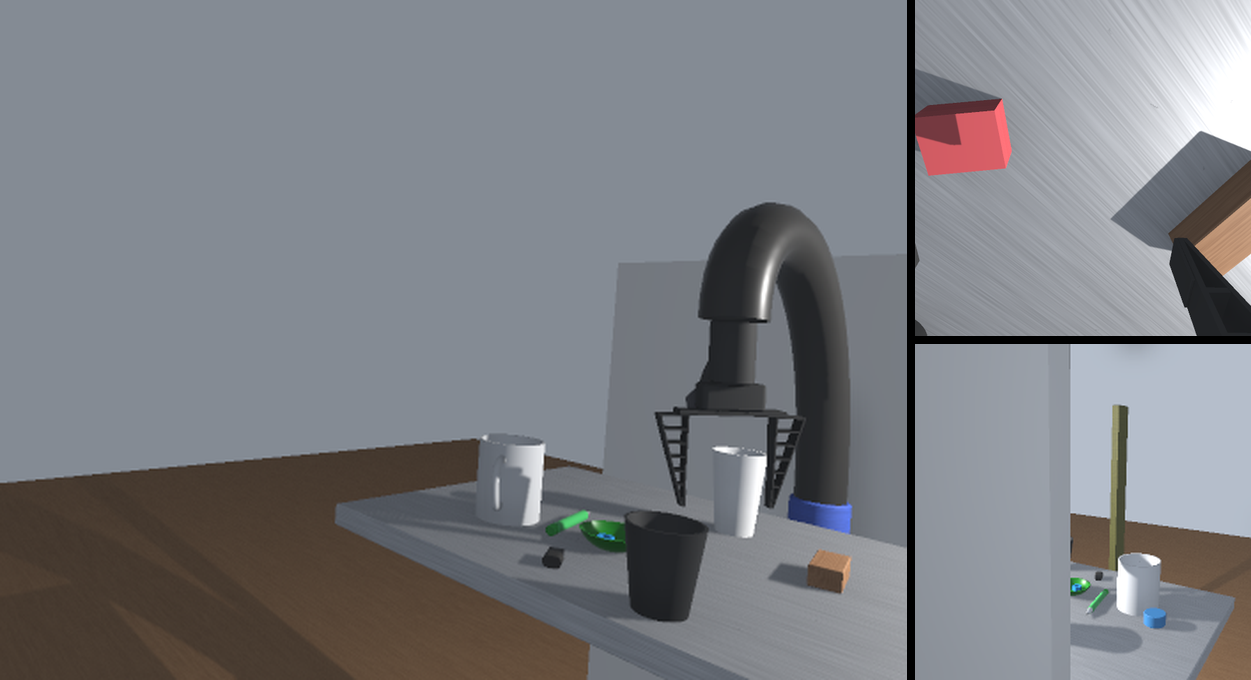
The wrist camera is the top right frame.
Roughly how far is the block at (962, 137) from the spot at pixel (1081, 23) in the actual scene? 79 mm
how much deeper in the frame is the spot at pixel (1084, 293) than the block at (962, 137) 80 mm
How far does the spot at pixel (951, 201) lie from the point of view of this shot? 196 mm
Judge whether the spot at pixel (1001, 146) lies more than 90 mm away from the camera. (yes/no) yes
For my depth test, please say which of the spot at pixel (1097, 303) and the spot at pixel (1013, 150) is the farther object. the spot at pixel (1097, 303)
